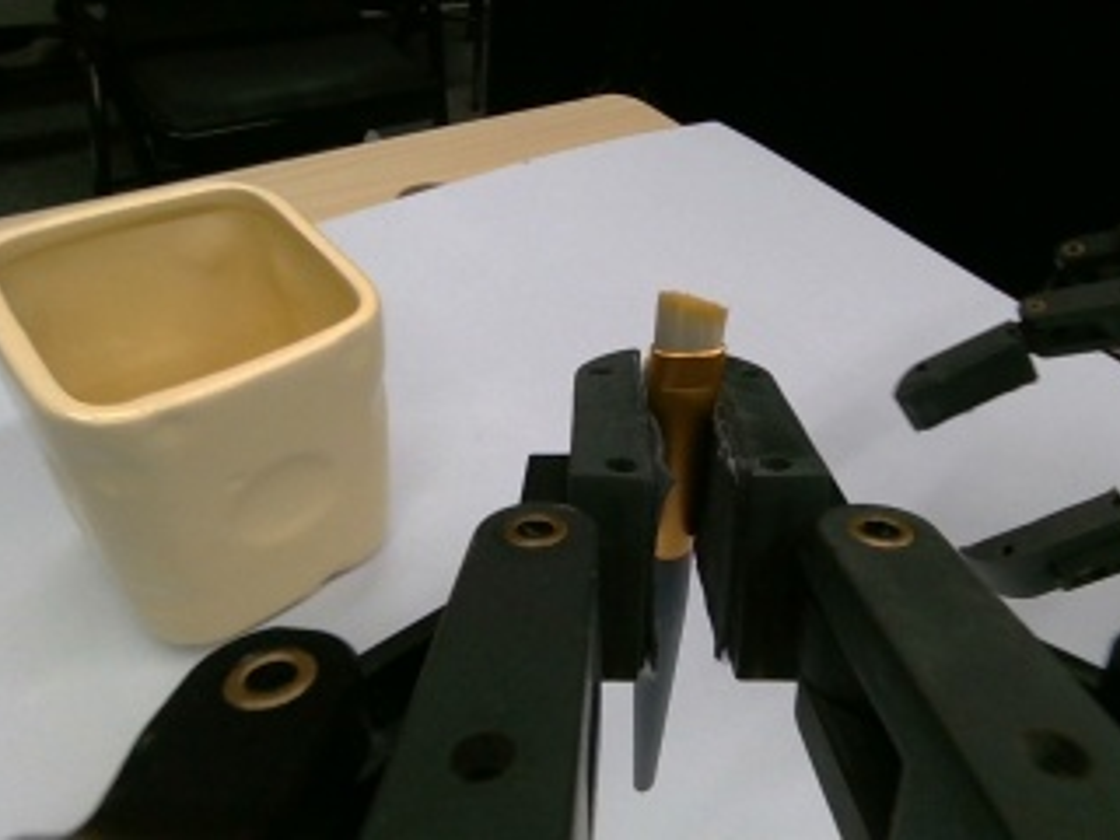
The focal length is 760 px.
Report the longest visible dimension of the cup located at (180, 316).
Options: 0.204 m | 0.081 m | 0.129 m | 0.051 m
0.129 m
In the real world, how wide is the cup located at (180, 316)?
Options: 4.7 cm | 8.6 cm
8.6 cm
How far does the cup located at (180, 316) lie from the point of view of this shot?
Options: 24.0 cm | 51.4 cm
24.0 cm
